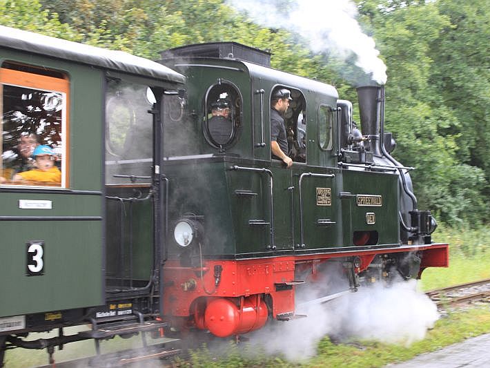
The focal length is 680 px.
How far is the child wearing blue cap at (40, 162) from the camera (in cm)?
473.4
